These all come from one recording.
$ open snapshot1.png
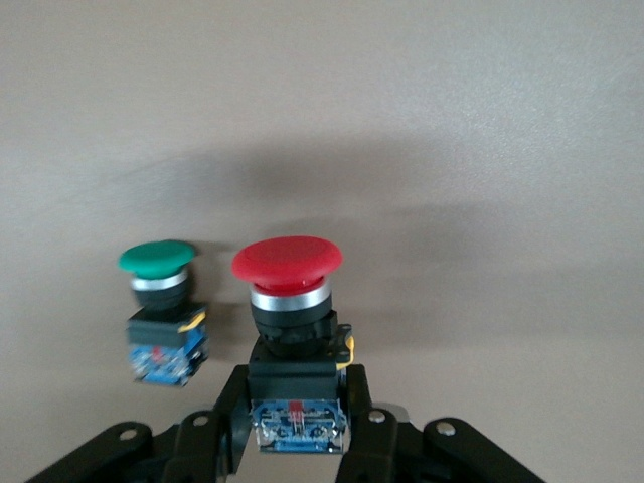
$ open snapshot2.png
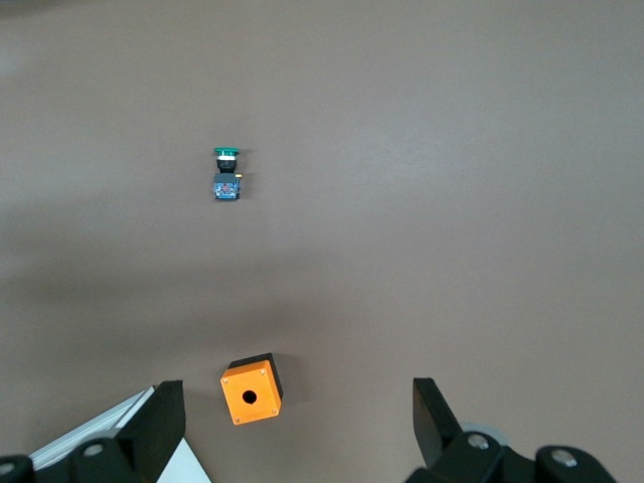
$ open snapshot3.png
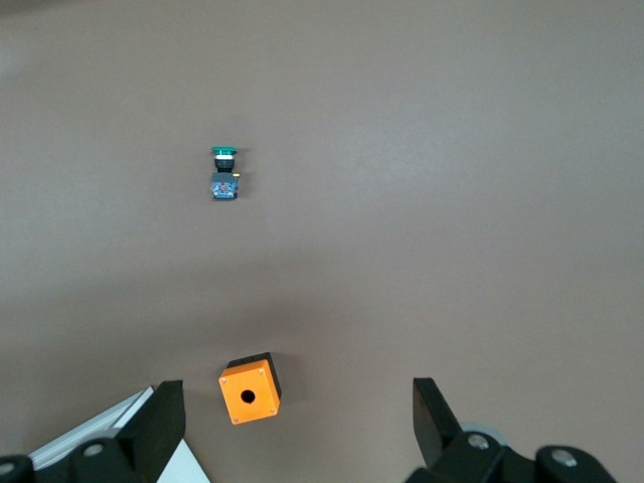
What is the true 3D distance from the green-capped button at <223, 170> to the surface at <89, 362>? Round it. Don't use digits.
Forty-one centimetres
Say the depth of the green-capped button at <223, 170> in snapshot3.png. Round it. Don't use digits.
Fifty-nine centimetres
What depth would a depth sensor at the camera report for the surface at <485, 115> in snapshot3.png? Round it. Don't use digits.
Fifty-nine centimetres
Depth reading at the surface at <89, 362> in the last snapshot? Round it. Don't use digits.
Sixty-six centimetres
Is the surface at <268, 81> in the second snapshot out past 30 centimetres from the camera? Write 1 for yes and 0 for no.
1
